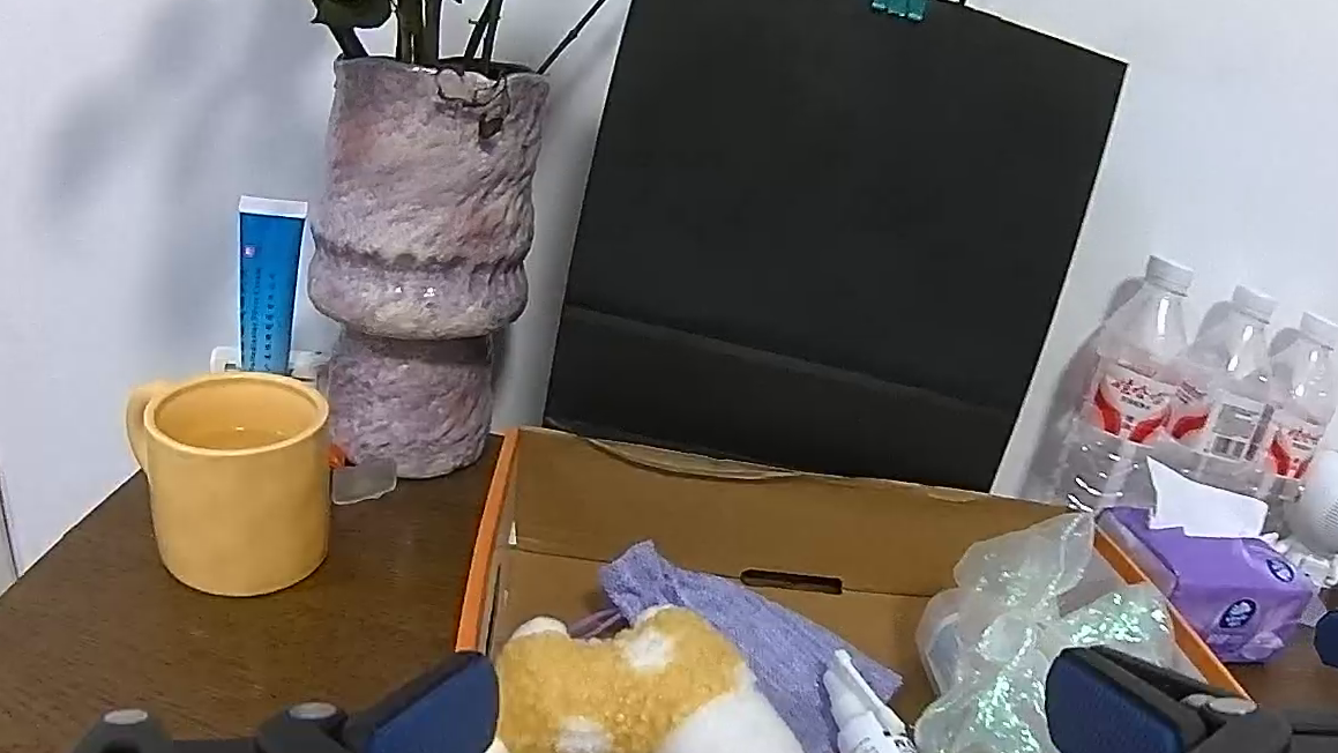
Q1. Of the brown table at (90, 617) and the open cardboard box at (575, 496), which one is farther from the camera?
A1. open cardboard box

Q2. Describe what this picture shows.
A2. A brown wooden table against a white wall holds a yellow mug, a textured vase with plant stems, an open box with a plush toy and a purple cloth in it, a black board, clear plastic bottles and a purple tissue pack, with gripper fingers at the bottom edge.

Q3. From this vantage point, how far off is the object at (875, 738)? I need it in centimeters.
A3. 33.9

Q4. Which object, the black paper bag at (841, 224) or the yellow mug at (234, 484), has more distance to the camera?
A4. black paper bag

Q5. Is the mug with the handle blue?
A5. No, the mug is yellow.

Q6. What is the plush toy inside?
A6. The plush toy is in the open cardboard box.

